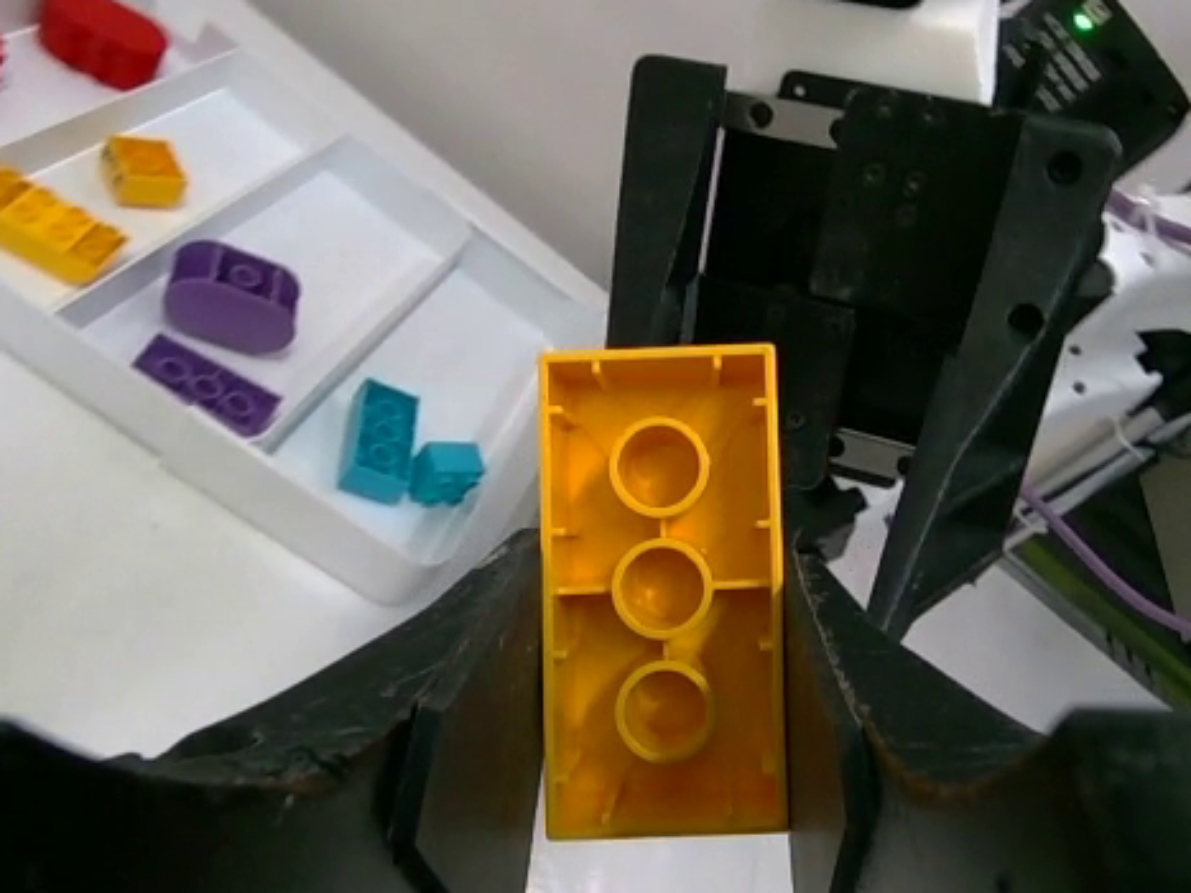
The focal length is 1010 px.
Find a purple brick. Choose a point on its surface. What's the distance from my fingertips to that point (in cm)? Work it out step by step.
Where the fingertips would meet: at (665, 568), depth: about 14.9 cm
Purple brick: at (233, 299), depth: about 49.3 cm
Forward = object depth - fingertip depth = 49.3 - 14.9 = 34.4 cm
Right of the fingertips: about -22.8 cm
Down from the fingertips: about -9.4 cm
Total distance = sqrt(forward^2 + right^2 + down^2) = sqrt(34.4^2 + (-22.8)^2 + (-9.4)^2) = 42.3 cm
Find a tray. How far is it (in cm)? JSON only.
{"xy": [419, 304], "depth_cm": 63.7}
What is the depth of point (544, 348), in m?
0.696
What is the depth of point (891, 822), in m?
0.065
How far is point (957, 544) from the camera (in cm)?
23.2
